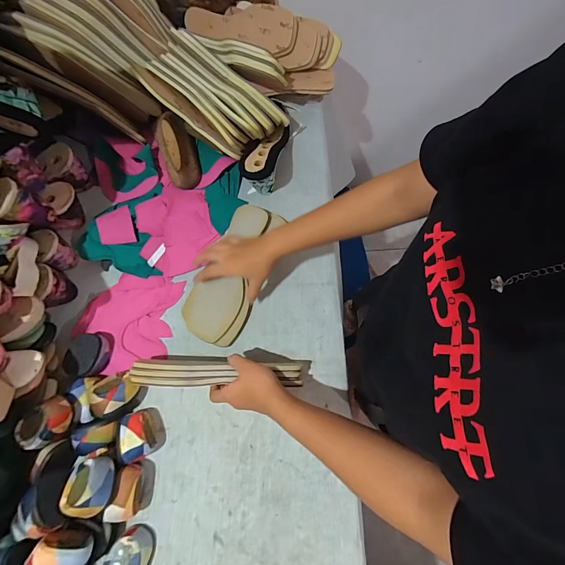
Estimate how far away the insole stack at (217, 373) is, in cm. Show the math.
Edge pixels: (127, 372), (308, 371)
Physical size across the view ≈ 27.3 cm
Size in the image = √((308 − 127)² + (372 − 371)²) = 181 px
Focal length ≈ 330 px
Distance = focal length × physical size ÷ size in the image = 330 × 27.3 ÷ 181 = 49.8 cm
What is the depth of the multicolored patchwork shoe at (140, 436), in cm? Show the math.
Edge pixels: (141, 409), (140, 460)
Physical size across the view ≈ 7.5 cm
Size in the image = √((141 − 140)² + (460 − 409)²) = 51 px
Distance = focal length × physical size ÷ size in the image = 330 × 7.5 ÷ 51 = 48.5 cm
